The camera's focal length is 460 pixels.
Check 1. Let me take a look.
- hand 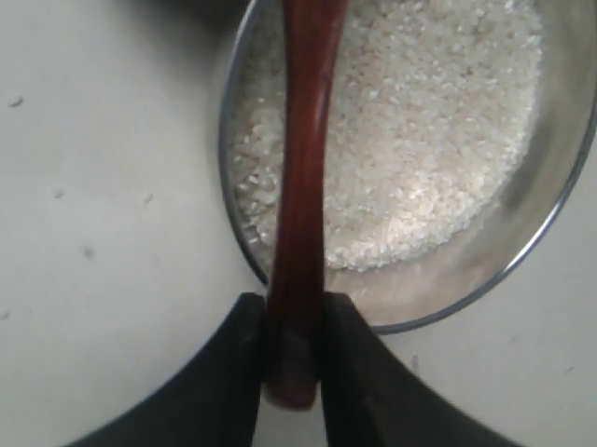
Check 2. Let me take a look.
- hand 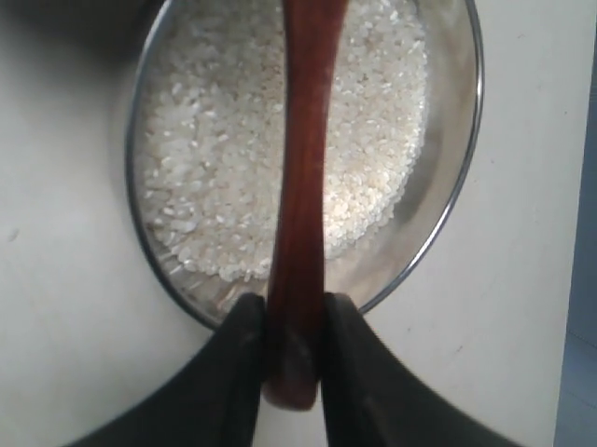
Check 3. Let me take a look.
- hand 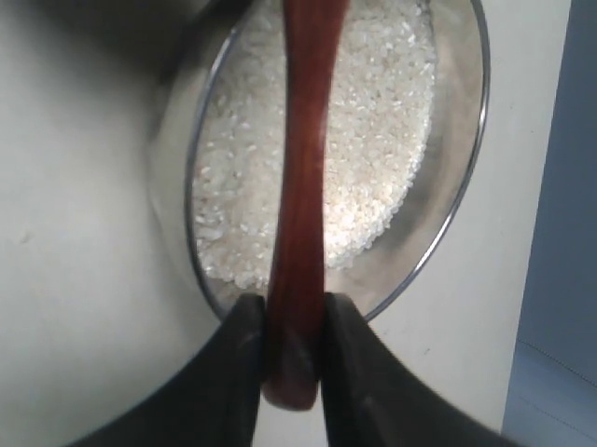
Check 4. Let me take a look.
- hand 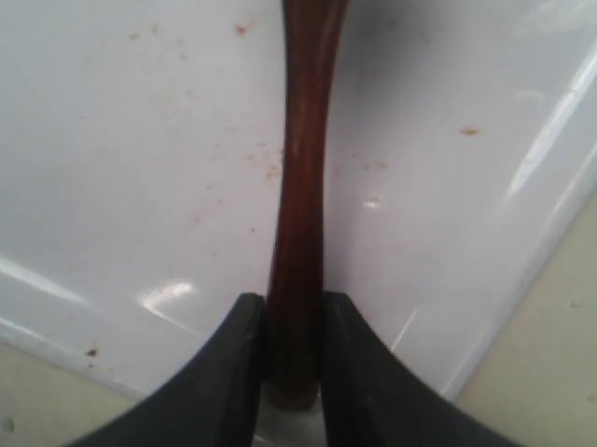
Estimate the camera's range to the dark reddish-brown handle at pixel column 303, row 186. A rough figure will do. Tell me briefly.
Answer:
Looks like 95 mm.
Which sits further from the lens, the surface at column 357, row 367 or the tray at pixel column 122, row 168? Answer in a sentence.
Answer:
The farther one is the tray at pixel column 122, row 168.
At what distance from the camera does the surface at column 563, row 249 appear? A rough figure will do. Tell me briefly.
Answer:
Depth: 136 mm.
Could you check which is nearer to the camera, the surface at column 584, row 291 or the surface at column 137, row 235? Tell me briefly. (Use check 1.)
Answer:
Pretty sure it's the surface at column 137, row 235.
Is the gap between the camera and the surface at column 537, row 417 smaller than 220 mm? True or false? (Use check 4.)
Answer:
True
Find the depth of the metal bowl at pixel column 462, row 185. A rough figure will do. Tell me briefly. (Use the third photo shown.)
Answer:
197 mm from the camera.
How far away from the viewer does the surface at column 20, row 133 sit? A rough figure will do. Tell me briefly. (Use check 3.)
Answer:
Close to 140 mm.
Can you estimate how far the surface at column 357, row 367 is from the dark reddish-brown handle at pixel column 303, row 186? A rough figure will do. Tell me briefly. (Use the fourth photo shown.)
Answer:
I'd say 36 mm.
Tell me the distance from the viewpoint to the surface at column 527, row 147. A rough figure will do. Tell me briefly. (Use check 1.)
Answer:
The surface at column 527, row 147 sits about 184 mm away.
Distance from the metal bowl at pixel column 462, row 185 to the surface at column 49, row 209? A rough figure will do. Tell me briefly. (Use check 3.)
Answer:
My estimate is 158 mm.
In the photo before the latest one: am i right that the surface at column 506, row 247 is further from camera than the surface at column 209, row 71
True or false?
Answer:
True
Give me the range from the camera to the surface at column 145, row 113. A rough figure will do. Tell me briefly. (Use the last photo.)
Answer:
Estimated at 125 mm.
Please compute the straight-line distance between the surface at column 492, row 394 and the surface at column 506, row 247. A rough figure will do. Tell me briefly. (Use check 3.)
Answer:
That's roughly 228 mm.
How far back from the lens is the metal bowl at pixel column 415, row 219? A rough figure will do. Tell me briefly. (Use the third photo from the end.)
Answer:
It's about 189 mm away.
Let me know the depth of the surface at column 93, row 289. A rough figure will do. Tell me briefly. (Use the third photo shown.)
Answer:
That's 172 mm.
